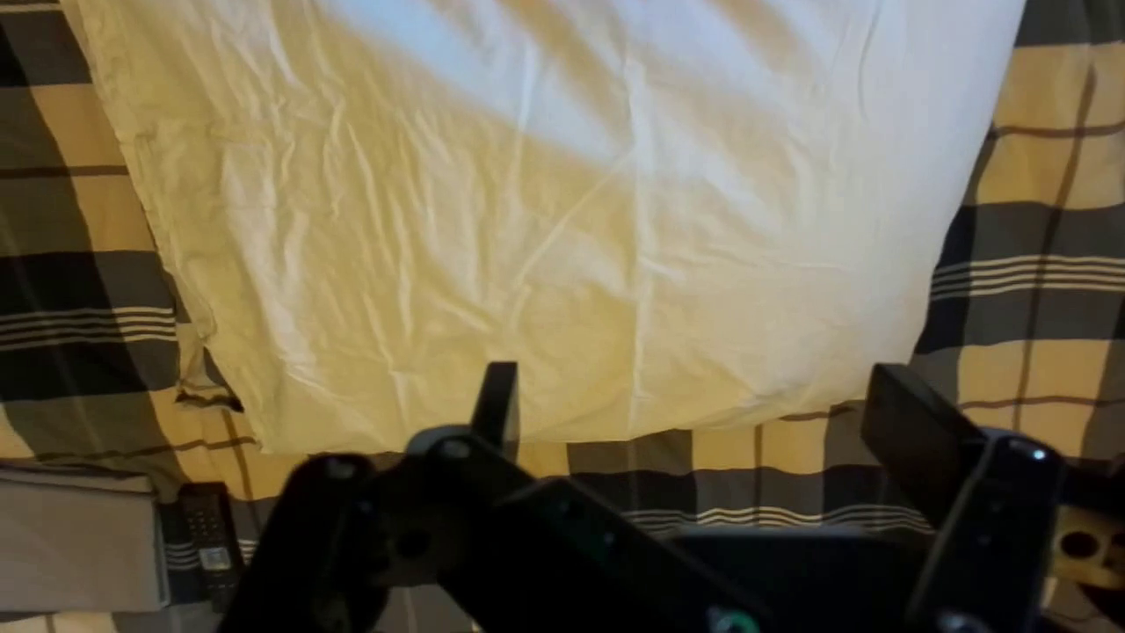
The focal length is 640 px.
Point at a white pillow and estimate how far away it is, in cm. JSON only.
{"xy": [572, 221], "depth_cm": 40.0}
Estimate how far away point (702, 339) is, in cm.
45.0
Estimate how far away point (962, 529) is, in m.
0.087
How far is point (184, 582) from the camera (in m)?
0.824
